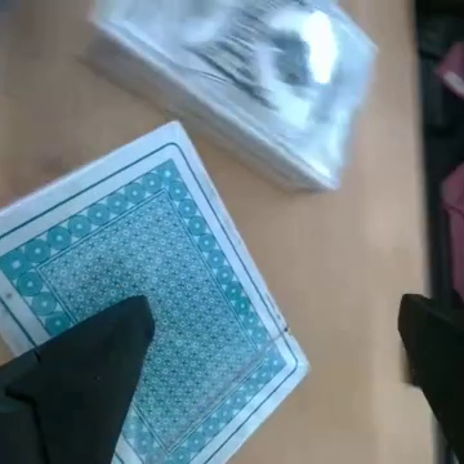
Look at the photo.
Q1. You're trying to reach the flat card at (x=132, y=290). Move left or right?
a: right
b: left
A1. b

